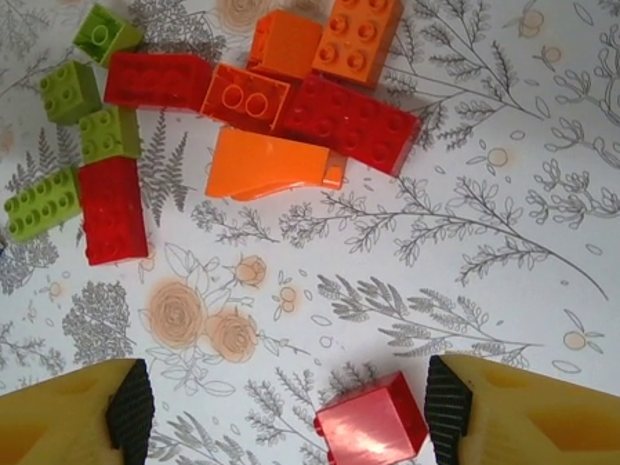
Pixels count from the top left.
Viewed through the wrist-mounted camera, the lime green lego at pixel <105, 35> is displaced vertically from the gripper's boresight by 0.7 centimetres up.
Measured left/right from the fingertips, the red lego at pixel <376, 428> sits 4.1 centimetres right.
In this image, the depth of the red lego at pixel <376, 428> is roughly 23.9 centimetres.
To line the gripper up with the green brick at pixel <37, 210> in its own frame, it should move 16.6 centimetres left and 10.4 centimetres down.
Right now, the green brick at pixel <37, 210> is 32.0 centimetres from the gripper tips.
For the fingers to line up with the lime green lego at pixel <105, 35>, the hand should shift 11.5 centimetres left.
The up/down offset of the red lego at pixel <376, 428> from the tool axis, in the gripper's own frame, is 13.2 centimetres down.
